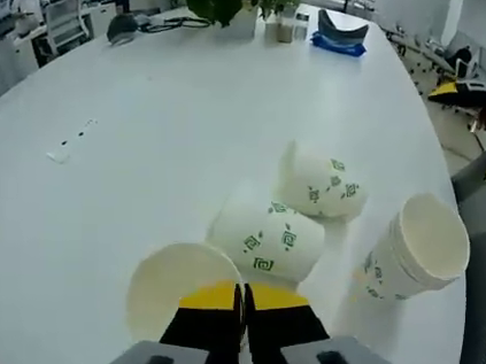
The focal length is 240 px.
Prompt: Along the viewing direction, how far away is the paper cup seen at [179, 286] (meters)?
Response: About 0.125 meters from the camera.

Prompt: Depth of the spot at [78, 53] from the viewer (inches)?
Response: Around 25.0 inches.

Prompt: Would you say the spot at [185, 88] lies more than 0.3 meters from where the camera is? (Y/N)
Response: Y

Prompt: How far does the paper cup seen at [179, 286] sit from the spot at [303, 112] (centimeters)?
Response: They're about 34.6 centimeters apart.

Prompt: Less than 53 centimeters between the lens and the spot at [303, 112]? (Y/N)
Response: Y

